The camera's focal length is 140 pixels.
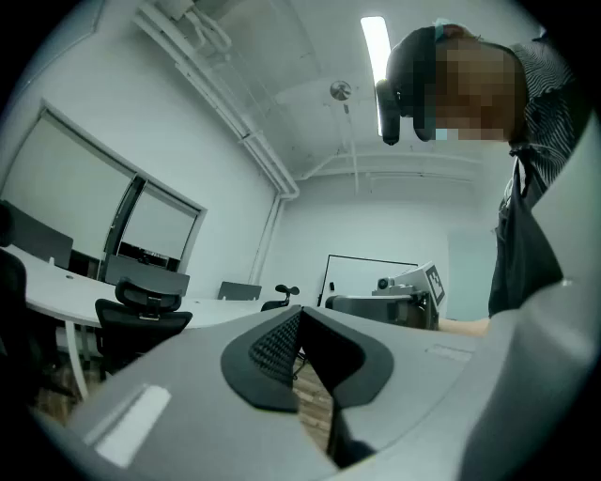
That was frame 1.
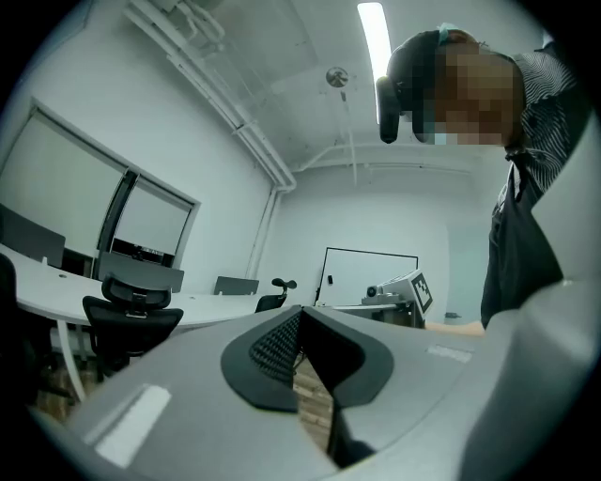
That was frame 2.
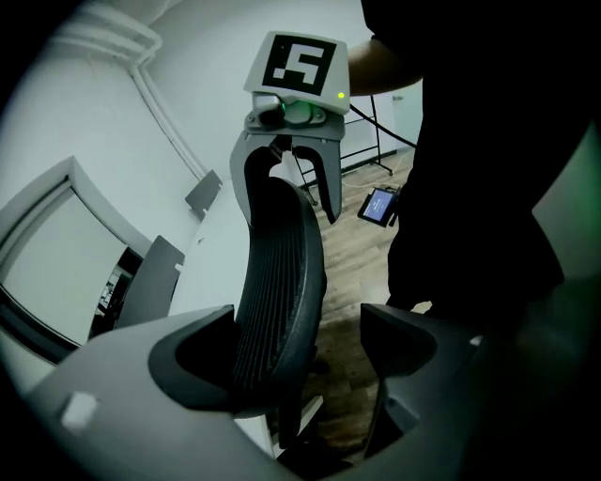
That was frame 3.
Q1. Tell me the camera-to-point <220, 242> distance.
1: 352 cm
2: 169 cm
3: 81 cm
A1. 3

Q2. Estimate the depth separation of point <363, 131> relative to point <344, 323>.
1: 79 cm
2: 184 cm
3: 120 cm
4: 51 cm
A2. 1

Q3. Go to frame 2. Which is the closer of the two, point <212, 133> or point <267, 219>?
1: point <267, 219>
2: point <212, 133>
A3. 2

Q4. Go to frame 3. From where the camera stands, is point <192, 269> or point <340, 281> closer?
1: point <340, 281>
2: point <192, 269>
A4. 2

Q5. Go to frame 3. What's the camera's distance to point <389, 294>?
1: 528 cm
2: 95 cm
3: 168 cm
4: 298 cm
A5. 2

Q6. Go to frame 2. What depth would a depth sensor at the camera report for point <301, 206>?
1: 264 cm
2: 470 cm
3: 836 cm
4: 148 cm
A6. 1

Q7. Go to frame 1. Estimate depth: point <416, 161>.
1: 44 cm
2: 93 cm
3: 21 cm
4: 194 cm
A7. 4

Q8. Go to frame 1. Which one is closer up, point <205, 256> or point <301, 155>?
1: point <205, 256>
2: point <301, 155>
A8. 1

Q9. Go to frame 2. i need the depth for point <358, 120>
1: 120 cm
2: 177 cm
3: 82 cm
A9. 2

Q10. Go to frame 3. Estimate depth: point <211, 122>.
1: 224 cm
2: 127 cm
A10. 2

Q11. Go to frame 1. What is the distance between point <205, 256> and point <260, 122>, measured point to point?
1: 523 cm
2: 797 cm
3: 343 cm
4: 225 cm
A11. 4

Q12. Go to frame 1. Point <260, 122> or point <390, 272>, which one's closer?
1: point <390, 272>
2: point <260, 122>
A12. 1

